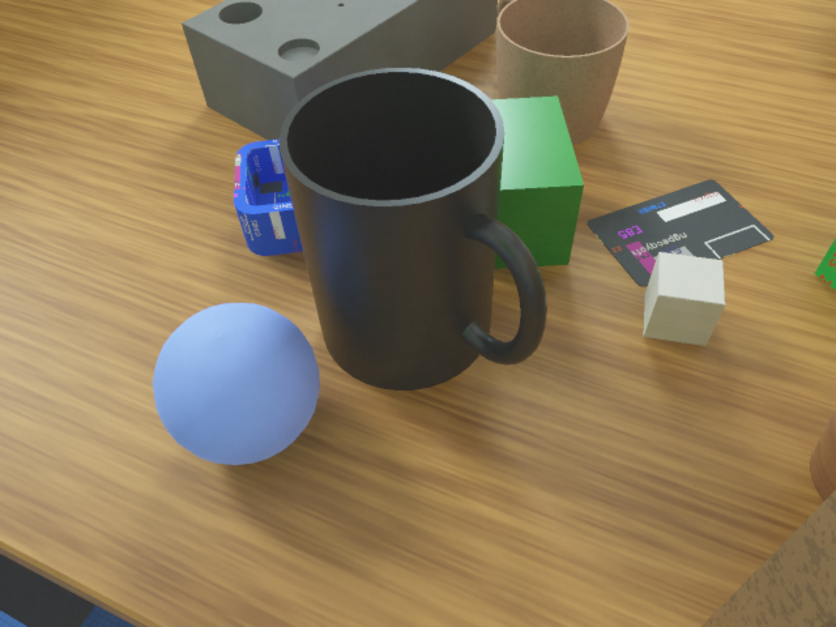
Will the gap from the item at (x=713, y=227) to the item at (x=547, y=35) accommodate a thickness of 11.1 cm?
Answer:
No
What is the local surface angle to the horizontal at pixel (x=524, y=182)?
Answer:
2°
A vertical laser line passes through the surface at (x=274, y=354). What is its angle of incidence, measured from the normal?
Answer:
38°
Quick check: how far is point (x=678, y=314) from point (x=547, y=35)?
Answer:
22.0 cm
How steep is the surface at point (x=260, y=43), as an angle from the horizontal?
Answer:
0°
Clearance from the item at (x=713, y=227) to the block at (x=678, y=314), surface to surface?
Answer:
0.5 cm
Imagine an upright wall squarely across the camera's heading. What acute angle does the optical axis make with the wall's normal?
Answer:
51°
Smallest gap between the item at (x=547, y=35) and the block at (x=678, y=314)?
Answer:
11.9 cm
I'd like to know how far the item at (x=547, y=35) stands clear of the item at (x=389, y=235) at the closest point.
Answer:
10.9 cm
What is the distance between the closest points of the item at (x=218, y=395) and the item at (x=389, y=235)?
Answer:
1.4 cm
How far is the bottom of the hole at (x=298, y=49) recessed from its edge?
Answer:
0.5 cm
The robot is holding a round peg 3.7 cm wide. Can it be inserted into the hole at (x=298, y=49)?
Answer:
No
